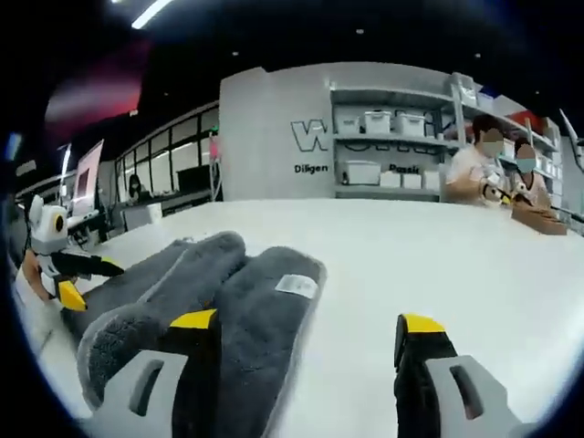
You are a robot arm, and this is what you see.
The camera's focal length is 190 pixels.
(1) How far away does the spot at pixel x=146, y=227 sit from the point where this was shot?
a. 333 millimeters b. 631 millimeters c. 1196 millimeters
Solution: b
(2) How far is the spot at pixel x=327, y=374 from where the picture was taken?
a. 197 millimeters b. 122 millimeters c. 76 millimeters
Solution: b
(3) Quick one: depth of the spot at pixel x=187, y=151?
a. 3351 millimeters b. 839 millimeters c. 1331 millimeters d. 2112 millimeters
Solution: a
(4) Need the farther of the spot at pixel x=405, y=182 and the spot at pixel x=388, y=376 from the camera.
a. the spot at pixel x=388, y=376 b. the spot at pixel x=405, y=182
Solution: b
